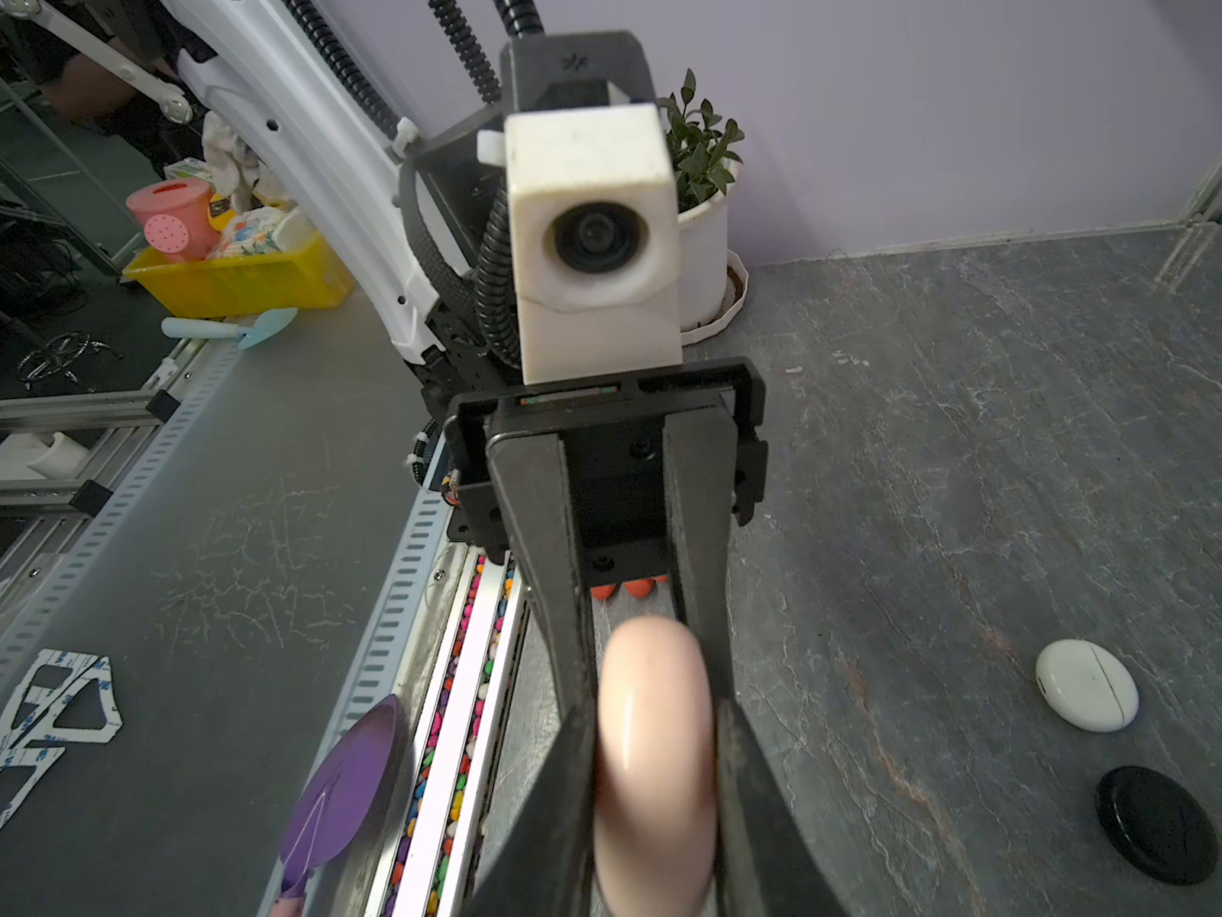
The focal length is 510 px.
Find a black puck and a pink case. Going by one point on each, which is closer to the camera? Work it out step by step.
Black puck: pixel (1152, 816), depth ≈ 27.5 cm
Pink case: pixel (169, 205), depth ≈ 64.3 cm
Compare the depths: 27.5 < 64.3
Closer to the camera: black puck
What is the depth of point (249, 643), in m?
0.439
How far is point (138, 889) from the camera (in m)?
0.347
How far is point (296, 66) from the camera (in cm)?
26.0
